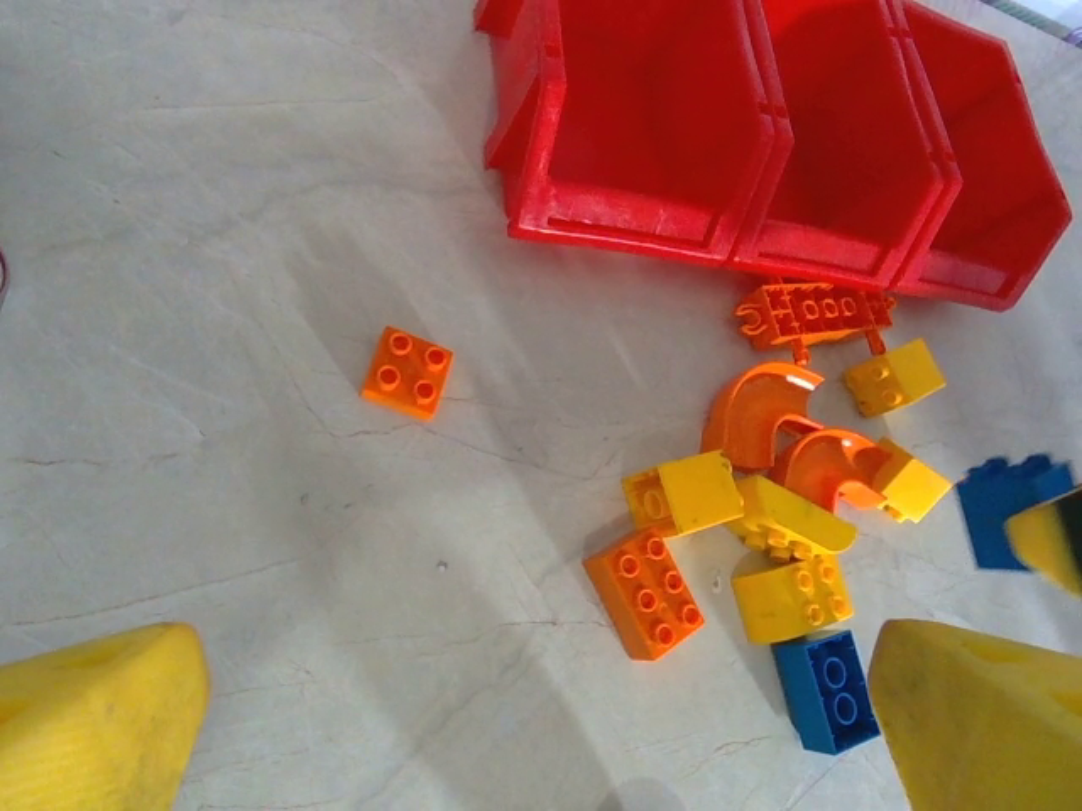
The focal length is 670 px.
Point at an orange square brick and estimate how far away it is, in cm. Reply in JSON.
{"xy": [411, 367], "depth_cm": 27.9}
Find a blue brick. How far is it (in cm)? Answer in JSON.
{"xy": [820, 674], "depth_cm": 30.2}
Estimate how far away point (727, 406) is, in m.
0.333
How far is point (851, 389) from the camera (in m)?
0.392
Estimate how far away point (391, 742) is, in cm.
24.2
